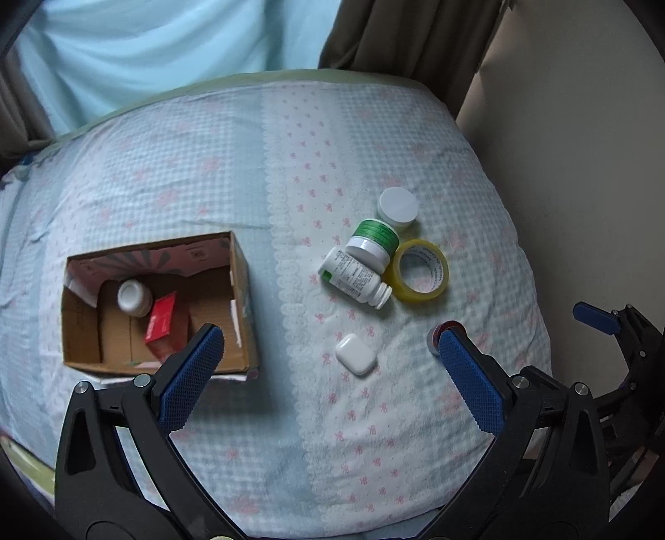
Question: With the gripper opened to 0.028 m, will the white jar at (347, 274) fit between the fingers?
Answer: No

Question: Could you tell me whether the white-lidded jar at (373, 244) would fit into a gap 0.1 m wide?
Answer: Yes

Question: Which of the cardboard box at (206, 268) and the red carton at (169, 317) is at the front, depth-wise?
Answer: Should be the red carton.

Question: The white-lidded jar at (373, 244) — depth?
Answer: I'd say 0.346 m.

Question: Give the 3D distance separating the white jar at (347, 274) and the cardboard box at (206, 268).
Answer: Around 0.211 m, point to point.

